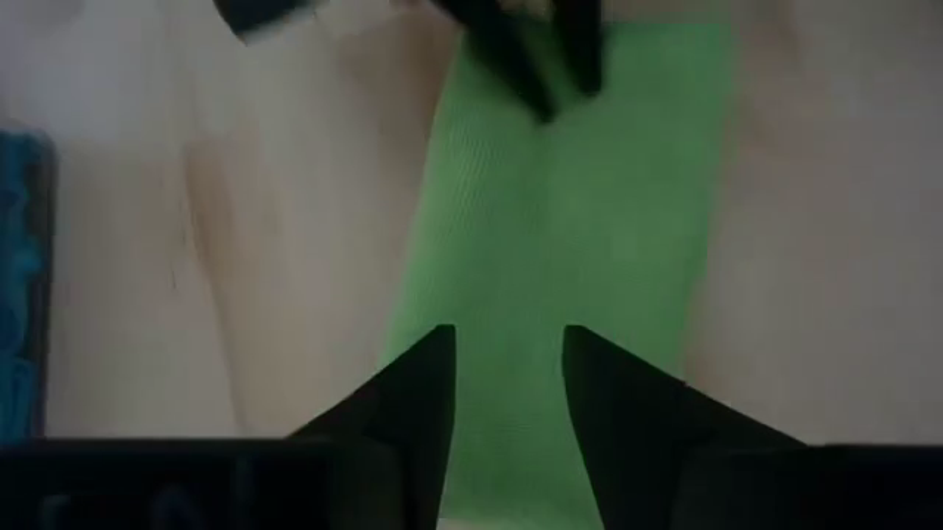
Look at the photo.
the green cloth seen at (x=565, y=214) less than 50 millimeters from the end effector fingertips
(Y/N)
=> N
